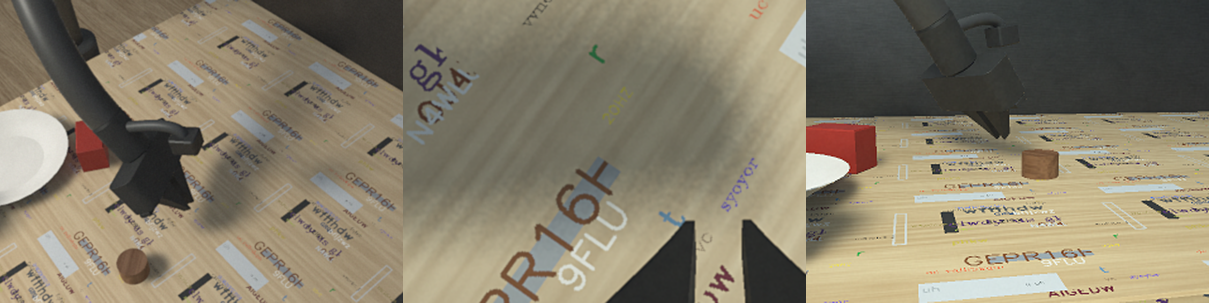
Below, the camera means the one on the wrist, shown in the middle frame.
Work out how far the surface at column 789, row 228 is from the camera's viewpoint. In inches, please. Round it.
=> The surface at column 789, row 228 sits about 5 inches away.
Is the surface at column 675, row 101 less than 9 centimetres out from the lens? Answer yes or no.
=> No.
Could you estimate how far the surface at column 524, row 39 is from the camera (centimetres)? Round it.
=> Roughly 15 centimetres.
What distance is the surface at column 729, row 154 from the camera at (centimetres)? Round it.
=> About 13 centimetres.
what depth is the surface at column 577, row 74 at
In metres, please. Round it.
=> Maybe 0.14 metres.
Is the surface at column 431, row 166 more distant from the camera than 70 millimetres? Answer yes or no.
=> Yes.
